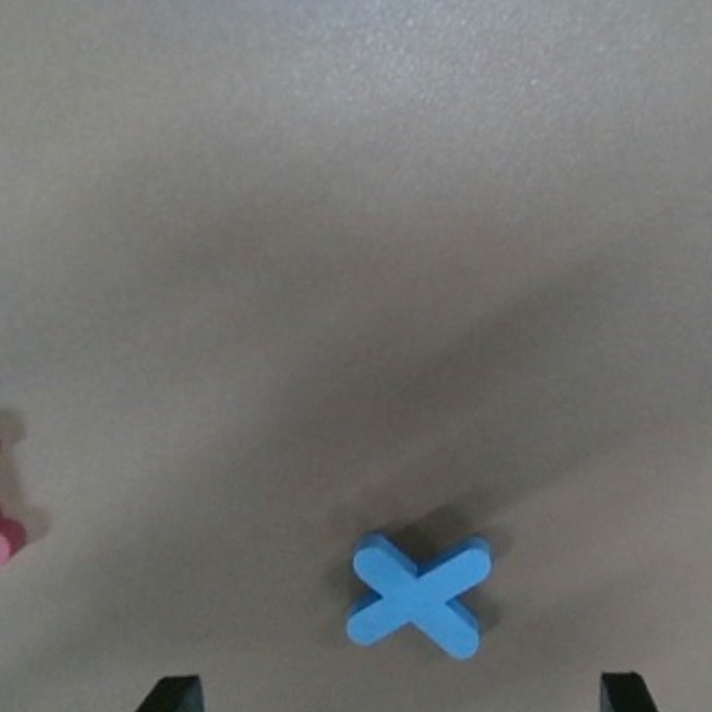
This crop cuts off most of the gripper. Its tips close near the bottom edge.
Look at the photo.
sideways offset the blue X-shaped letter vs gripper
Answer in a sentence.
I'd say 2 millimeters right.
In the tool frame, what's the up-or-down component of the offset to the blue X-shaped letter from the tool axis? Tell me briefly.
9 millimeters up.
